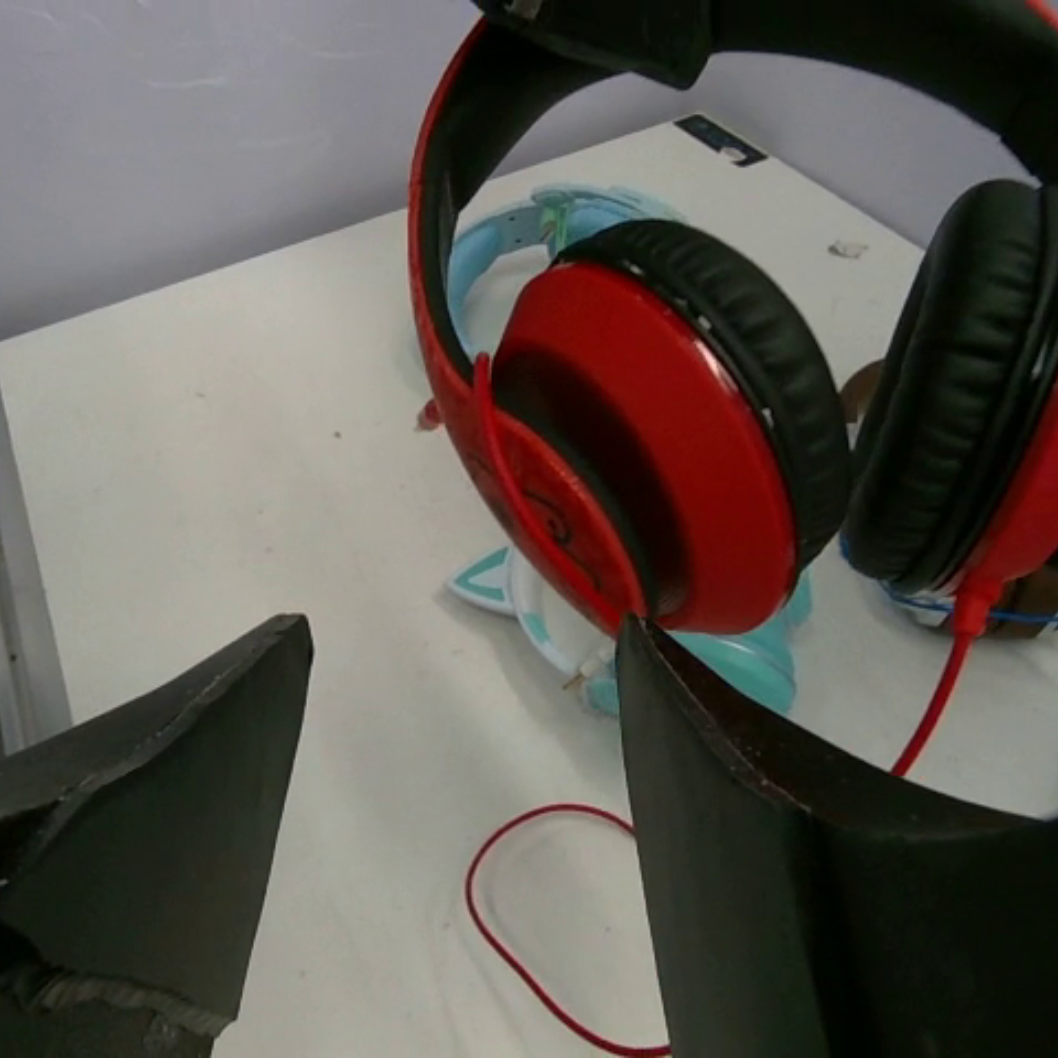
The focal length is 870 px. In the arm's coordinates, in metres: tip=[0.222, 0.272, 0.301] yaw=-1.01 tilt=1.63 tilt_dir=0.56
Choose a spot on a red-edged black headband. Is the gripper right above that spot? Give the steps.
Red-edged black headband: pixel (997, 60)
Spot straight below the gripper: (516, 1040)
Gap right in the picture ≈ 0.129 m
Gap up in the picture ≈ 0.138 m
Picture right, in the arm's axes = (cos(yaw), sin(yaw)) = (cos(-1.01), sin(-1.01)) = (0.532, -0.847)
Picture up, in the arm's axes = (-sin(yaw), cos(yaw)) = (0.847, 0.532)
Move = gap right · picture right + gap up · picture up = 0.129 · (0.532, -0.847) + 0.138 · (0.847, 0.532) = (0.186, -0.036) m
Target = tip + move = (0.222, 0.272) + (0.186, -0.036) = (0.408, 0.236) m
Length of the move = √(0.186² + (-0.036)²) = 0.189 m
Lined up (within 0.02 m)? 0.189 ≥ 0.02, so no
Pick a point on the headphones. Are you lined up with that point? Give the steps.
Headphones: pixel (651, 439)
Spot straight below the gripper: (516, 1040)
Gap right in the picture ≈ 0.035 m
Gap up in the picture ≈ 0.033 m
Picture right, in the arm's axes = (cos(yaw), sin(yaw)) = (cos(-1.01), sin(-1.01)) = (0.532, -0.847)
Picture up, in the arm's axes = (-sin(yaw), cos(yaw)) = (0.847, 0.532)
Move = gap right · picture right + gap up · picture up = 0.035 · (0.532, -0.847) + 0.033 · (0.847, 0.532) = (0.047, -0.012) m
Target = tip + move = (0.222, 0.272) + (0.047, -0.012) = (0.269, 0.260) m
Length of the move = √(0.047² + (-0.012)²) = 0.049 m
Lined up (within 0.02 m)? 0.049 ≥ 0.02, so no
